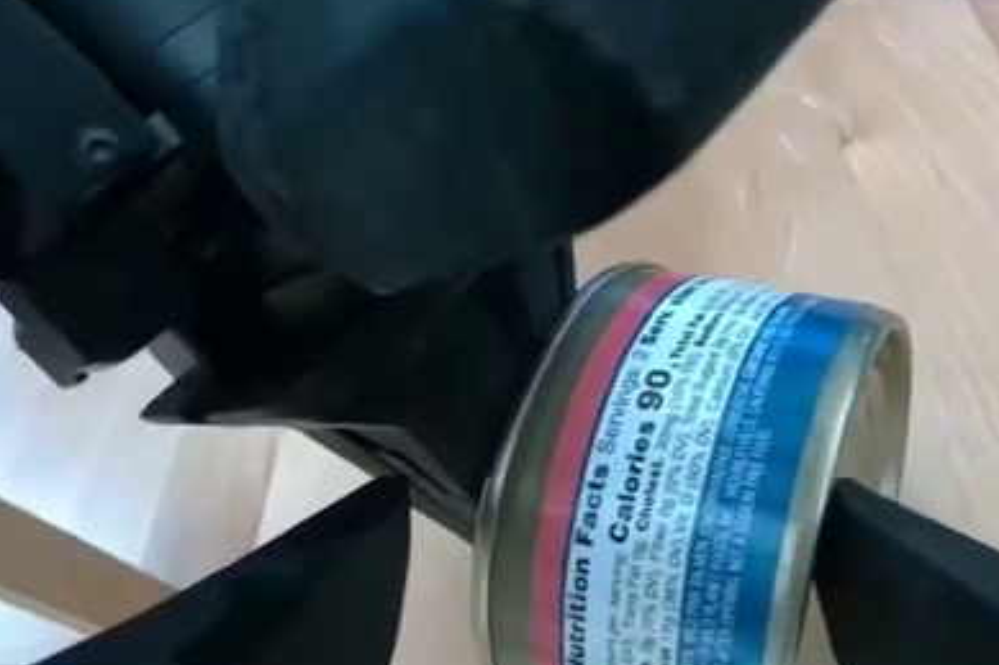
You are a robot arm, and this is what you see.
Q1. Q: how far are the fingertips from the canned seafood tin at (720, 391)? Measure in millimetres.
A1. roughly 23 mm

